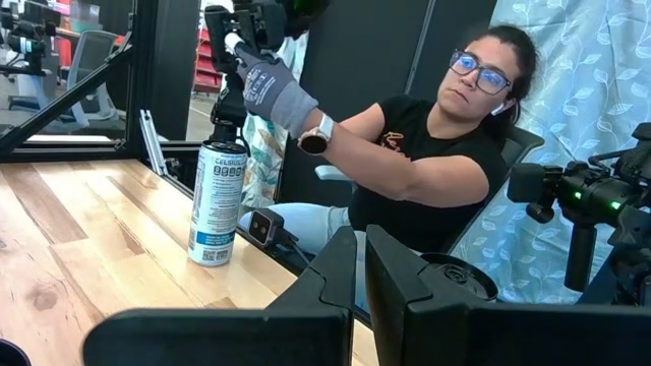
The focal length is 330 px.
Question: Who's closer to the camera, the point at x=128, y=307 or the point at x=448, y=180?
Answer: Looks like the point at x=128, y=307.

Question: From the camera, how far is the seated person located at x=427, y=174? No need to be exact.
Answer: Its depth is about 56cm.

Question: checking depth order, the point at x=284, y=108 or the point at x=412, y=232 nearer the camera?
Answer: The point at x=284, y=108, by the look of it.

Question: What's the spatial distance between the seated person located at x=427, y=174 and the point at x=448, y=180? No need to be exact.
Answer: I'd say 4cm.

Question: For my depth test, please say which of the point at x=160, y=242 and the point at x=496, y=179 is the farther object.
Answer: That's the point at x=496, y=179.

